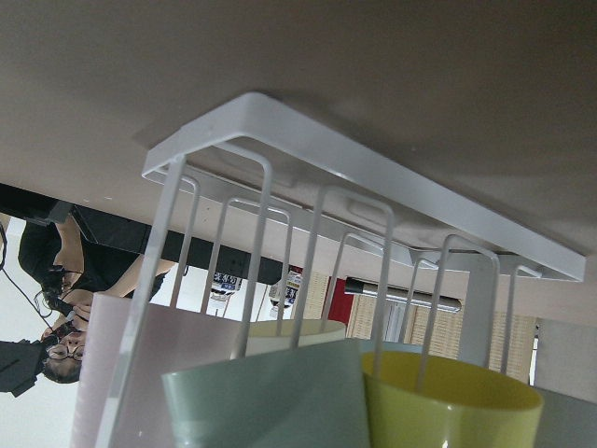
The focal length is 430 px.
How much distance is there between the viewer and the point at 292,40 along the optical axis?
0.344 feet

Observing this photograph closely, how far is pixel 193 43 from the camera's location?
116 millimetres

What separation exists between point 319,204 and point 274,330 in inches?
4.00

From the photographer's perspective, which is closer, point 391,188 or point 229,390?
point 229,390

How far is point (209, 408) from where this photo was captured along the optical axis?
130mm

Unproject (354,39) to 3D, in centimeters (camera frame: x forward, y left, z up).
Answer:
(9.9, -1.3, 4.3)

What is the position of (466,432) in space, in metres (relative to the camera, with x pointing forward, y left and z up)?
(0.144, -0.056, -0.069)

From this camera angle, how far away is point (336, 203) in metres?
0.259

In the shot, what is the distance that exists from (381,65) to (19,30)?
11.0 cm

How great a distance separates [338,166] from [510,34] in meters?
0.071

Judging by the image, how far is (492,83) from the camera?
104mm

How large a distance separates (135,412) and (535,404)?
162mm

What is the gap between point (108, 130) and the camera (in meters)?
0.214

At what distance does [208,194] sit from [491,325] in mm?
173

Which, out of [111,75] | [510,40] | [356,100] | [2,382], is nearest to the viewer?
[510,40]

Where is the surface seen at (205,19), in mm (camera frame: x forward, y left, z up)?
(104, 22, 50)

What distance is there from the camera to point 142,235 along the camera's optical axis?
2.213 ft

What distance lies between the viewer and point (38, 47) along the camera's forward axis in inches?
5.49

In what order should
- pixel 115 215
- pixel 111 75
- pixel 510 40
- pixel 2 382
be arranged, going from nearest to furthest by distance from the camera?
pixel 510 40, pixel 111 75, pixel 115 215, pixel 2 382

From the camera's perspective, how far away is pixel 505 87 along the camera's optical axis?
0.104 metres

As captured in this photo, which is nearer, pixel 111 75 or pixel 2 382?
pixel 111 75

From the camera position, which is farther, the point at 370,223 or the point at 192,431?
the point at 370,223

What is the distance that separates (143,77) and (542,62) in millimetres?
117
